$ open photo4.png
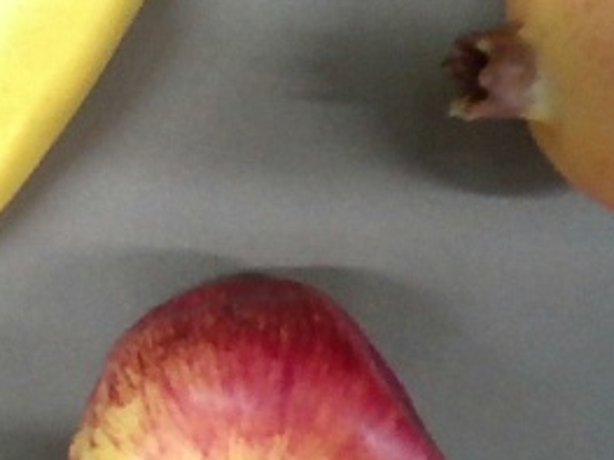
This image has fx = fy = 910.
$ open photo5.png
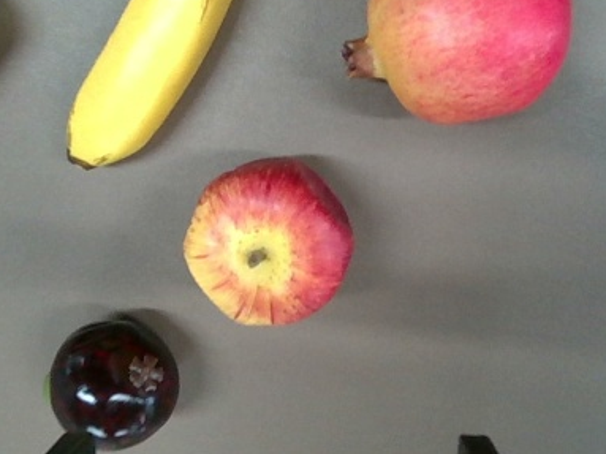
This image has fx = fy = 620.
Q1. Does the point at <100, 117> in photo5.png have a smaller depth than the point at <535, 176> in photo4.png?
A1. no

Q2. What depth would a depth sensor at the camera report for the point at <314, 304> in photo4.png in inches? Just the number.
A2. 7

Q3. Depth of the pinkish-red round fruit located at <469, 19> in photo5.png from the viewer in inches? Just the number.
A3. 8

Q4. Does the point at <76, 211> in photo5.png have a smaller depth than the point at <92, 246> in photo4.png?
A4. no

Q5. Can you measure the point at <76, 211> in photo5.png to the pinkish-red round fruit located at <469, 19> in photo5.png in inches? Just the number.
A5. 8

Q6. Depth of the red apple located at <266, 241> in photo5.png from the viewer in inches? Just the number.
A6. 10

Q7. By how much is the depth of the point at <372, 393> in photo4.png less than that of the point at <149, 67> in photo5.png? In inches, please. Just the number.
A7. 4

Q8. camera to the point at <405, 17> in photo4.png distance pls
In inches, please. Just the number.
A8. 8

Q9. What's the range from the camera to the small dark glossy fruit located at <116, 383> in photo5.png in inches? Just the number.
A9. 11

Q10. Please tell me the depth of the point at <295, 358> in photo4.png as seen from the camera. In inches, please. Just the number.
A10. 6

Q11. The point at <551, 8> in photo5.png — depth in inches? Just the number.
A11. 8

